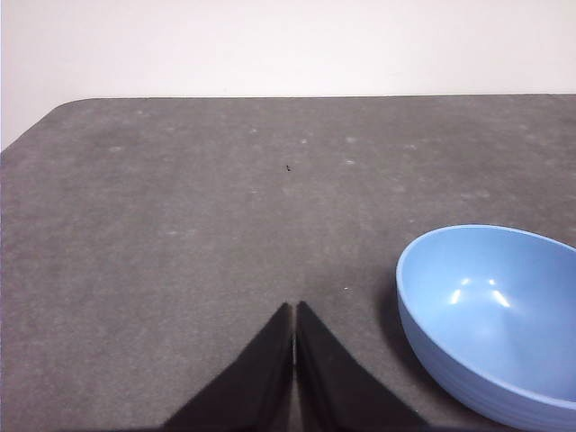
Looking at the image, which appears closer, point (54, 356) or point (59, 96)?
point (54, 356)

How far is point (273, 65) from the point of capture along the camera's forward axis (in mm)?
682

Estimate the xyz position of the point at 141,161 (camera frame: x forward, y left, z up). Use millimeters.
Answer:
(483, 180, 65)

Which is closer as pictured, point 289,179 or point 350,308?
point 350,308

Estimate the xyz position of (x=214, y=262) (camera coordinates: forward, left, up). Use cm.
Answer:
(32.8, 6.4, -3.7)

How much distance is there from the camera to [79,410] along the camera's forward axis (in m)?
0.220

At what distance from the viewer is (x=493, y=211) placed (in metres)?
0.404

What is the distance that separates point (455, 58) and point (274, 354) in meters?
0.744

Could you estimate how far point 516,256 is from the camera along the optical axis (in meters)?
0.281

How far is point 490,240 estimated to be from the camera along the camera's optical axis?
28.4 centimetres

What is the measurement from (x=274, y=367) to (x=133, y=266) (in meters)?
0.265

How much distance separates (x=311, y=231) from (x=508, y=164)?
0.287 m

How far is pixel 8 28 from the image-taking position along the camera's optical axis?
0.609 m

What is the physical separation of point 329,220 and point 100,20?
0.502 metres

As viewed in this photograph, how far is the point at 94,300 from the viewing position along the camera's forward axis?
0.290 meters

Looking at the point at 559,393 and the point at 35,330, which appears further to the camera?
the point at 35,330

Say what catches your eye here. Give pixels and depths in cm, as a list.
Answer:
- bare desk (179,226): 37.0 cm
- bowl (494,319): 27.9 cm

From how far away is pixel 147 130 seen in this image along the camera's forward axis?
0.565 meters
